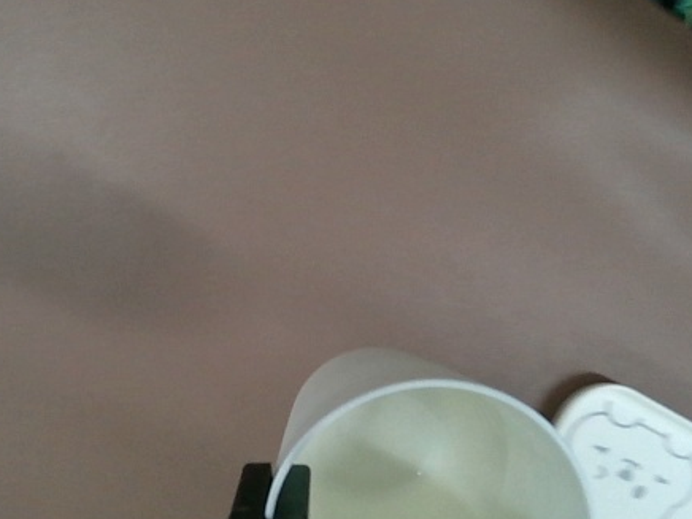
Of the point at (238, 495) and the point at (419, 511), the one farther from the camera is the point at (419, 511).
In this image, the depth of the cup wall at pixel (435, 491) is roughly 20.0 centimetres.
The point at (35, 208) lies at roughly 33.9 centimetres from the camera.
